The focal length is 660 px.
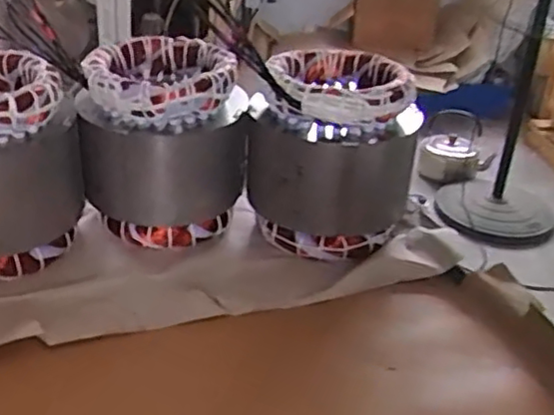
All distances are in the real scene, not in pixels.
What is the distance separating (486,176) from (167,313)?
247.2 cm

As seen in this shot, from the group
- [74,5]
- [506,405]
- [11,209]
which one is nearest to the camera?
[506,405]

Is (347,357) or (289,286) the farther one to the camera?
(289,286)

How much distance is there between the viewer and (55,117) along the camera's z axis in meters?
0.550

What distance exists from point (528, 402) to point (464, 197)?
215.9 centimetres

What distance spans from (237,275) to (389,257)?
0.138m

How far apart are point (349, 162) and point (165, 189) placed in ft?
0.530

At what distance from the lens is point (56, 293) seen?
543 millimetres

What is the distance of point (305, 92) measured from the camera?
53.1 cm

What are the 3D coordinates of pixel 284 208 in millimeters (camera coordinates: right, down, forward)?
(7, 1, 579)

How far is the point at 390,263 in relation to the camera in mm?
594

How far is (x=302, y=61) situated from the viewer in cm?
61.4

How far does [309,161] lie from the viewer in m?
0.543

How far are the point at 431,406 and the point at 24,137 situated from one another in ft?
1.211

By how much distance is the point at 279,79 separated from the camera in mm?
545

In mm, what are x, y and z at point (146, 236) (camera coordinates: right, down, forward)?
(-120, 27, 603)

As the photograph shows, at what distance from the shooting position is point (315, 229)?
1.910ft

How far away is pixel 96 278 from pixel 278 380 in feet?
0.629

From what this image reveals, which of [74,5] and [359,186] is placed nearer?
[359,186]

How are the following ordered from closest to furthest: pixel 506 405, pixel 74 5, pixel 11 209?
pixel 506 405 < pixel 11 209 < pixel 74 5

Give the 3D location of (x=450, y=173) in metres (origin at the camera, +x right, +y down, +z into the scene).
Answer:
(0.704, -0.140, 2.720)

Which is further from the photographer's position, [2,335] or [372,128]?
[372,128]

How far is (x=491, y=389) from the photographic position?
0.479 m
